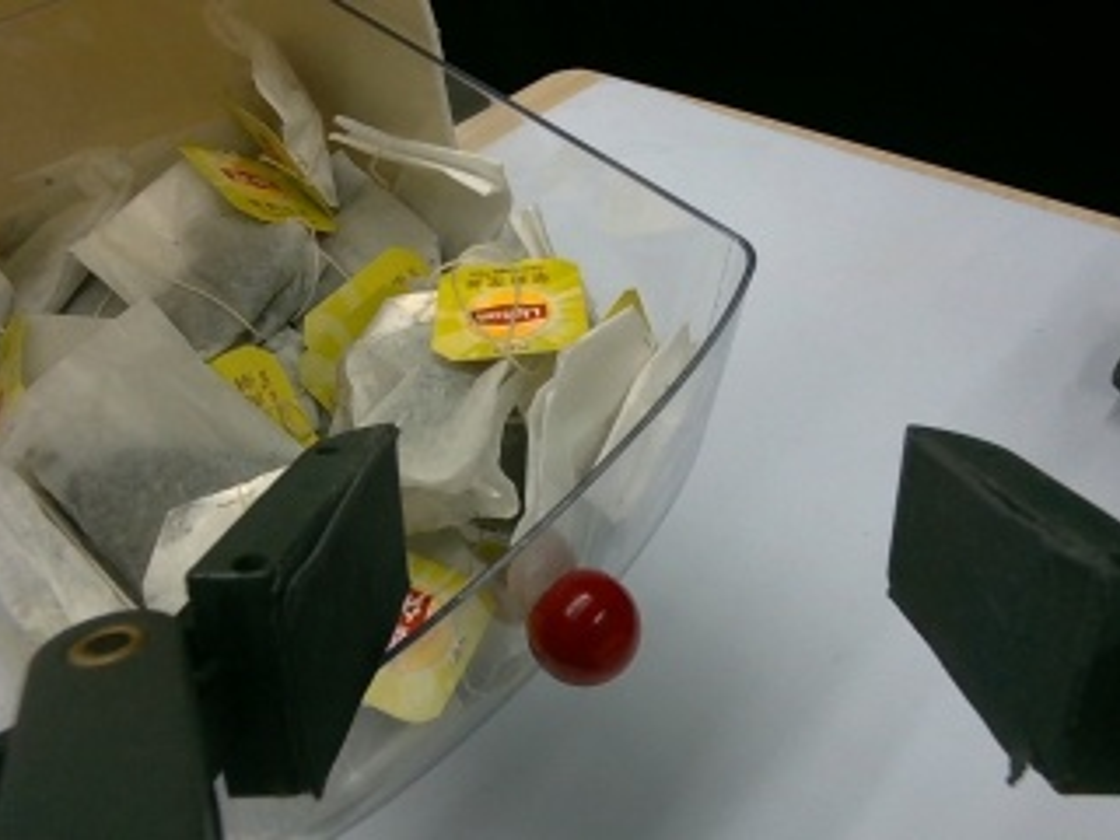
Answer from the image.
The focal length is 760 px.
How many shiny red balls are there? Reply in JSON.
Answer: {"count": 1}
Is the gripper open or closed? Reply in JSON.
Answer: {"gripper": "open"}
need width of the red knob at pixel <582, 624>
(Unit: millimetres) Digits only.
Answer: 17
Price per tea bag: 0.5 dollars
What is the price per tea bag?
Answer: The price per tea bag is 0.5 dollars.
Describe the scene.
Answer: A clear plastic container full of tea bags with yellow Lipton tags sits on a white surface with a light wood edge. A small, shiny red ball-shaped object is at the container's side, between two dark gripper jaws. The background beyond the table is black.
